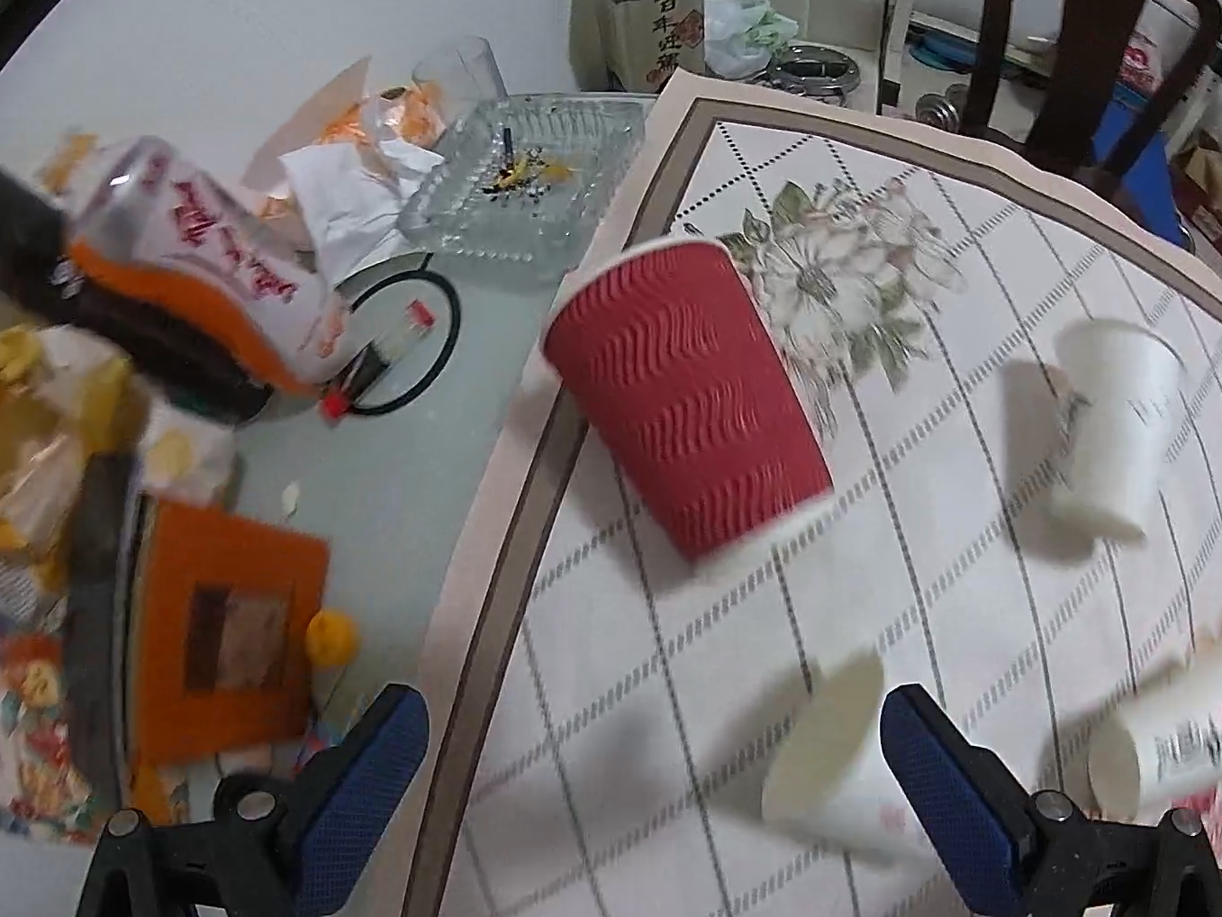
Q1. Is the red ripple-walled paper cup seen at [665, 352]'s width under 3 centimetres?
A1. No.

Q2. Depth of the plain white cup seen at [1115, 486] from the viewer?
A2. About 16.4 centimetres.

